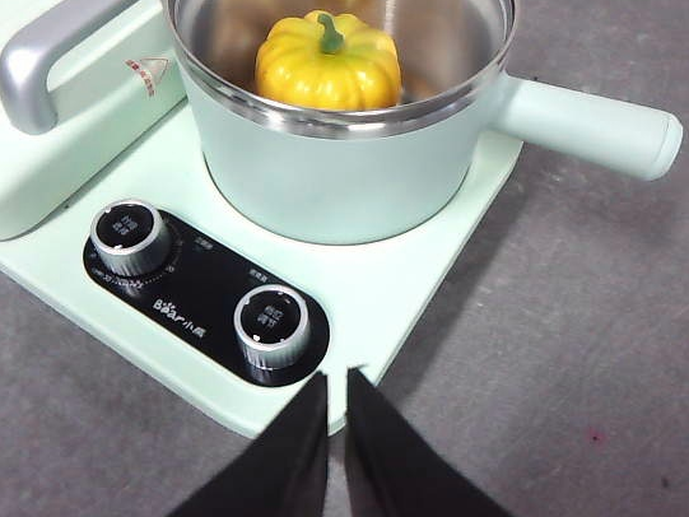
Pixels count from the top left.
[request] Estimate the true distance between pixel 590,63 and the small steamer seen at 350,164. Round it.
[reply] It comes to 31 centimetres.
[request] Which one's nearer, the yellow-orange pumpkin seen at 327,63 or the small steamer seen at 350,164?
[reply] The small steamer is nearer the lens.
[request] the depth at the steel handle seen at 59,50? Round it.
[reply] 27 centimetres.
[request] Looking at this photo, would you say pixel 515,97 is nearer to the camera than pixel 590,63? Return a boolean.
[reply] true
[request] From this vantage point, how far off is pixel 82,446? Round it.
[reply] Its depth is about 29 centimetres.
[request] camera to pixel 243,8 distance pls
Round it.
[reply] The camera is 30 centimetres from pixel 243,8.
